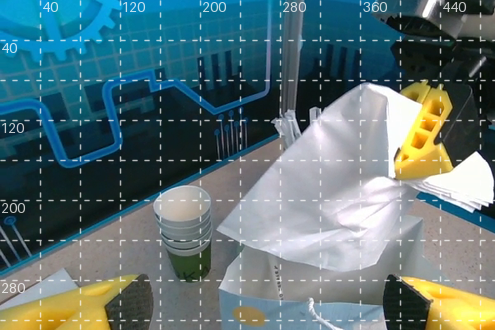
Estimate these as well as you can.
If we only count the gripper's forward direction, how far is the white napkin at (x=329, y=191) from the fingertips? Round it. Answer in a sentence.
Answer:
Along where the gripper points, the separation between its tips and the white napkin at (x=329, y=191) is 5 in.
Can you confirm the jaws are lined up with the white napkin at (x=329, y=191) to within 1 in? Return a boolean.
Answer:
False
